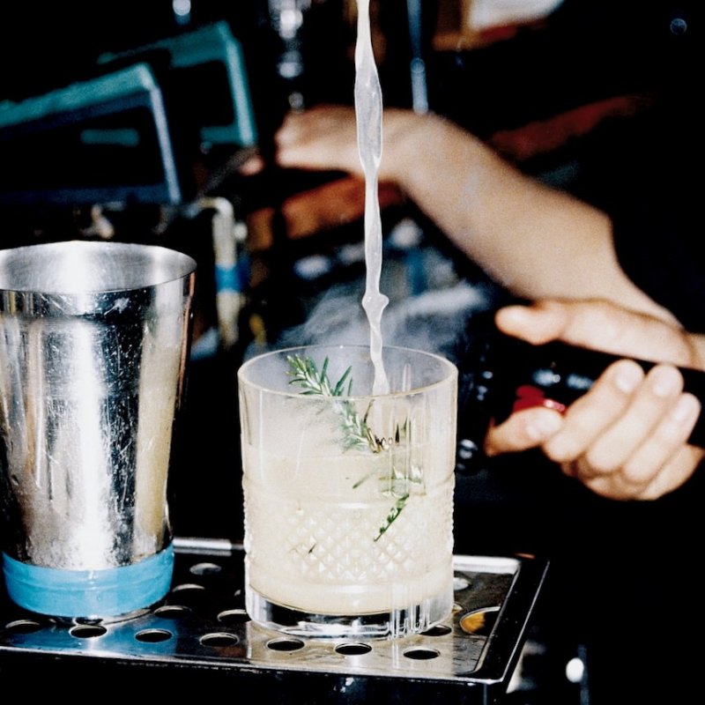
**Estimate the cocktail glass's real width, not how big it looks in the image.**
7.5 cm

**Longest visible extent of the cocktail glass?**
10.6 cm

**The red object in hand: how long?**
2.4 cm

